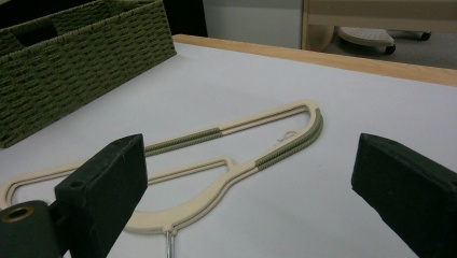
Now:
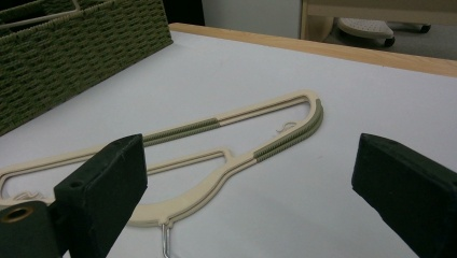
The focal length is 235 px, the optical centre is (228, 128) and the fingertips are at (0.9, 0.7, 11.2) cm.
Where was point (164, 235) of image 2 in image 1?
[168, 242]
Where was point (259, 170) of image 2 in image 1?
[260, 178]
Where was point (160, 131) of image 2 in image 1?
[163, 141]
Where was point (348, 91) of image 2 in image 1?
[347, 101]
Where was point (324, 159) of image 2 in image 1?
[325, 167]
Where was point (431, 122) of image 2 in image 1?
[429, 129]
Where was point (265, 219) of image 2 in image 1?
[267, 226]
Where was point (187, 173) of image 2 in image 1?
[189, 182]
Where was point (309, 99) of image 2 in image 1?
[309, 108]
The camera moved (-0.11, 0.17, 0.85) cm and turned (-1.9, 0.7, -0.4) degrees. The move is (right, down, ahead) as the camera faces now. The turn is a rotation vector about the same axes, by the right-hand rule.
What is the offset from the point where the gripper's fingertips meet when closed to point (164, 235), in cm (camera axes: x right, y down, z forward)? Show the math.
In image 1: (168, 242)
Lens distortion: small
With the camera's turn undone = (168, 242) rotated by (1.9, -0.7, 0.4) degrees = (165, 232)
Parallax in y = 232 - 235 = -3 px, too small to triangulate
Estimated depth ≈ 20.5 cm
Right of the camera = (x - centre x) × depth / focal length = (164 - 228) × 20.5 / 235 = -5.6 cm
Down from the camera = (y - centre y) × depth / focal length = (235 - 128) × 20.5 / 235 = 9.3 cm
Offset = (right, down, depth) - fingertips = (-5.6, 9.3, 20.5) - (0.9, 0.7, 11.2) = (-6.5, 8.6, 9.3) cm
Between the fingers? no
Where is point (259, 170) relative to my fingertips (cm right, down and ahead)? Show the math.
In image 1: (260, 178)
Lens distortion: small
With the camera's turn undone = (260, 178) rotated by (1.9, -0.7, 0.4) degrees = (257, 170)
Parallax in x = 257 - 259 = -2 px, too small to triangulate
Estimated depth ≈ 24.5 cm
Right of the camera = (x - centre x) × depth / focal length = (259 - 228) × 24.5 / 235 = 3.2 cm
Down from the camera = (y - centre y) × depth / focal length = (170 - 128) × 24.5 / 235 = 4.4 cm
Offset = (right, down, depth) - fingertips = (3.2, 4.4, 24.5) - (0.9, 0.7, 11.2) = (2.3, 3.7, 13.3) cm
Between the fingers? no
